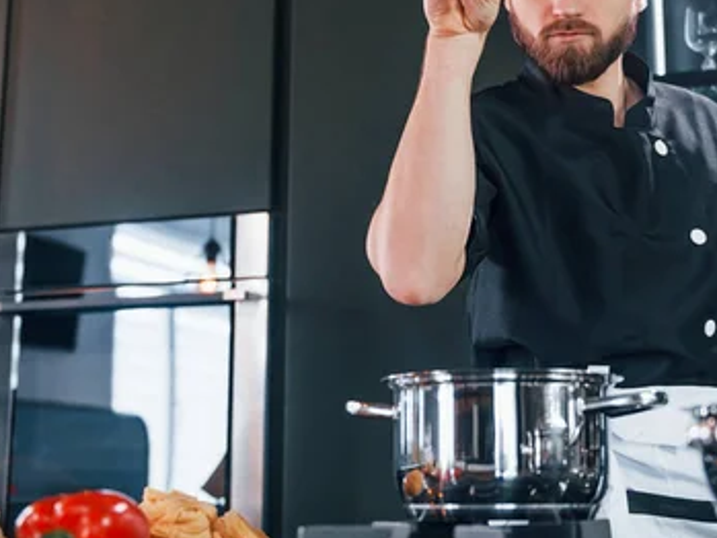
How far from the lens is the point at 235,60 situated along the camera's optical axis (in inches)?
89.1

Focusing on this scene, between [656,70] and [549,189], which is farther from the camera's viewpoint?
[656,70]

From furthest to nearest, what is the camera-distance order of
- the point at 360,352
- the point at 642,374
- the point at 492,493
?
the point at 360,352 → the point at 642,374 → the point at 492,493

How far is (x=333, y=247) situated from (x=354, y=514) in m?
0.43

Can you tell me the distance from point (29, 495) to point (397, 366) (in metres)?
0.73

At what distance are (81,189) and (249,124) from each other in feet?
1.15

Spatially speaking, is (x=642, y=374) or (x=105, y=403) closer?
(x=642, y=374)

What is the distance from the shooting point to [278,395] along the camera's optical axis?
2.15 meters

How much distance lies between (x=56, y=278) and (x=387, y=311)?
633 mm

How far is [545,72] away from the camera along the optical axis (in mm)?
1592

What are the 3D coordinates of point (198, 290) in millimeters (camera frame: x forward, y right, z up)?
(2186, -265, -35)

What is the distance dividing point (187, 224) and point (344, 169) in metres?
0.29

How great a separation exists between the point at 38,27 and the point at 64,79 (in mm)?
130

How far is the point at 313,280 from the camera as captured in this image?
2.15 metres

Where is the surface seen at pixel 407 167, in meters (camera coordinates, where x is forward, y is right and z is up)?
(1.22, 0.05, 0.10)

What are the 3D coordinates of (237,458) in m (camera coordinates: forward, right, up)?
(2.13, -0.19, -0.31)

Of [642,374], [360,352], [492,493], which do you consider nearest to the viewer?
[492,493]

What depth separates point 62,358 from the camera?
234 centimetres

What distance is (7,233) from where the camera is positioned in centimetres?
241

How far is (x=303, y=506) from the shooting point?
209 centimetres

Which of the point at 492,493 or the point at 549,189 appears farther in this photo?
the point at 549,189

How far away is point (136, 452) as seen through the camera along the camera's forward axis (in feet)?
7.41

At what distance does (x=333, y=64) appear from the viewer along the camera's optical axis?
7.18ft
